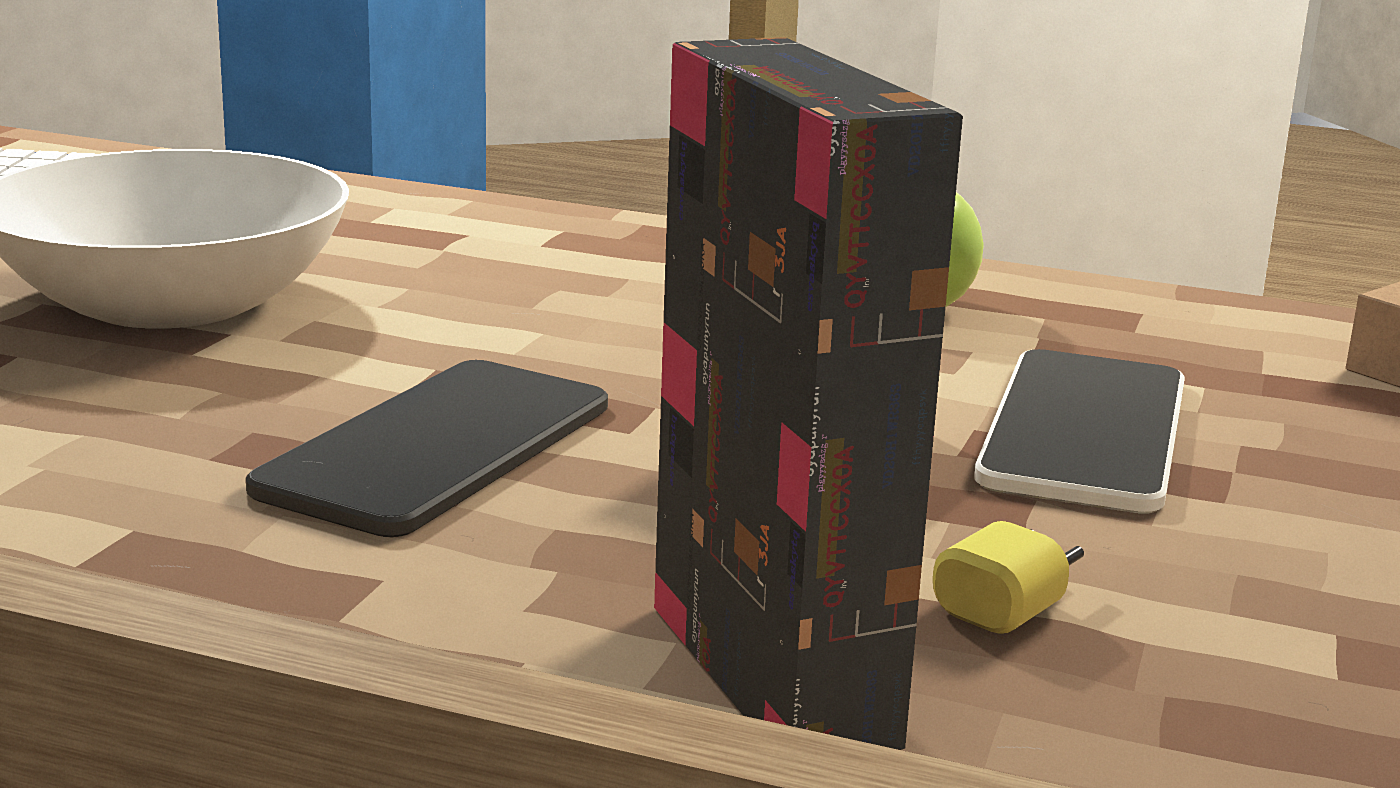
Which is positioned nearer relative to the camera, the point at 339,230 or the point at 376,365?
the point at 376,365

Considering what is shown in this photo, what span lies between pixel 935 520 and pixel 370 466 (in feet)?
0.695

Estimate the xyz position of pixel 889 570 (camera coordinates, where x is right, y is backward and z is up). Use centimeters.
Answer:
(5.3, -51.2, -4.9)

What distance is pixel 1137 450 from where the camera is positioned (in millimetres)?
734

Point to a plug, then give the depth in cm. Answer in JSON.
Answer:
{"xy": [1002, 576], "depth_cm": 59.6}

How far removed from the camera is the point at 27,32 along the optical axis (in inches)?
162.25

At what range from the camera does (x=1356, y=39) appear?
5008 millimetres

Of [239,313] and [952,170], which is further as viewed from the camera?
[239,313]

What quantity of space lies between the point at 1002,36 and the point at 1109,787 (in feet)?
7.746

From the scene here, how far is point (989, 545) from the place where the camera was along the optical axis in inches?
24.00

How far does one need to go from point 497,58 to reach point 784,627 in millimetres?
4085

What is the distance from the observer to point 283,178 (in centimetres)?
92.8

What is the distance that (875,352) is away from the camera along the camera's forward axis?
485mm

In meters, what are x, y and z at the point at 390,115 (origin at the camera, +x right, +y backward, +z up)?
(-0.365, -2.180, 0.328)

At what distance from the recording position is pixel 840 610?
51.0 centimetres

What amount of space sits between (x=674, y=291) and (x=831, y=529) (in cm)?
10.3

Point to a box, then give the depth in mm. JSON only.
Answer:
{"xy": [800, 378], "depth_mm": 489}

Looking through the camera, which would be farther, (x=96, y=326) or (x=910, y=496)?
(x=96, y=326)

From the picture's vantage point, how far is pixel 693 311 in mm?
552
